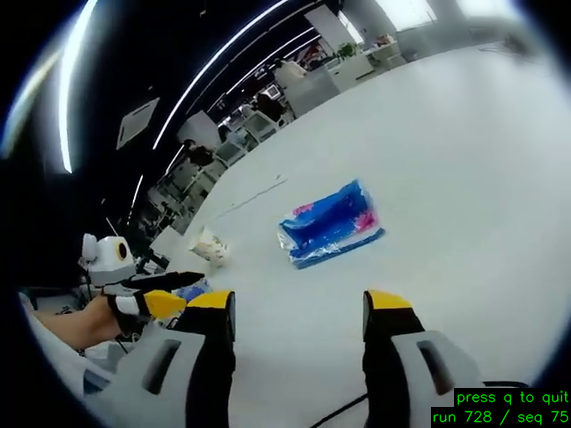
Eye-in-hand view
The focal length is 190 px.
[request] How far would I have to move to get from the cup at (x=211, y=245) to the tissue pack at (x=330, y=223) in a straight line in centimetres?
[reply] About 25.8 cm.
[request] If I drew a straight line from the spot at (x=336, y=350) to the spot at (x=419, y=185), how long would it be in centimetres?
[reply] About 21.8 cm.
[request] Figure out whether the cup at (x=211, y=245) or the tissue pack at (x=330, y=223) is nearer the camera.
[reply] The tissue pack.
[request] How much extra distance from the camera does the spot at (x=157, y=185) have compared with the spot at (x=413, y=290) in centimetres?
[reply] About 452.4 cm.
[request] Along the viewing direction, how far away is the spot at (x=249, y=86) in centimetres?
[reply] About 288.4 cm.
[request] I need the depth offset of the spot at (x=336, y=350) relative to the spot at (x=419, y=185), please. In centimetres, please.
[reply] About -6.5 cm.
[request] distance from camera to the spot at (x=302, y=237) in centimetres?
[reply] About 26.0 cm.
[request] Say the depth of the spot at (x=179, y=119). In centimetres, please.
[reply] About 461.8 cm.
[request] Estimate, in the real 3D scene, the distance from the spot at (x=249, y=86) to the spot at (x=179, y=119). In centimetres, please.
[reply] About 328.9 cm.
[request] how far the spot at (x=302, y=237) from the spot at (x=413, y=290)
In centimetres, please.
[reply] About 16.2 cm.
